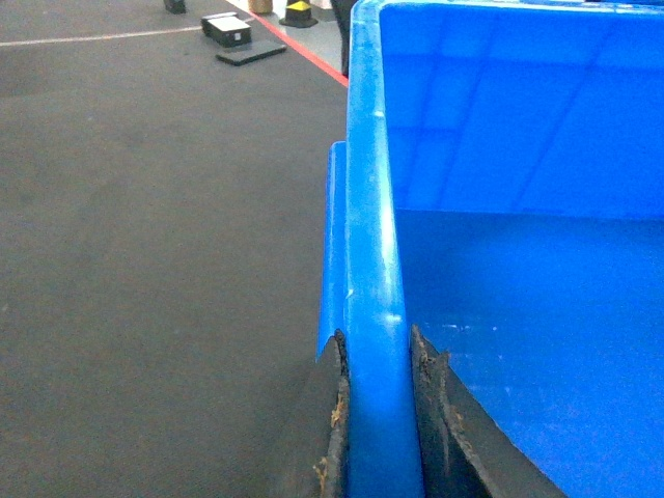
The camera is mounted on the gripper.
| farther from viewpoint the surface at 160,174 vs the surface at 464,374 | surface at 160,174 |
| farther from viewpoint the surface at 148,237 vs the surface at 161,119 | surface at 161,119 |
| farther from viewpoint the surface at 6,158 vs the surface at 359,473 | surface at 6,158 |
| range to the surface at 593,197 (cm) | 32.2 |
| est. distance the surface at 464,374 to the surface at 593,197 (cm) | 17.8 |
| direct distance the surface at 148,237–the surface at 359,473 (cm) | 50.9 |
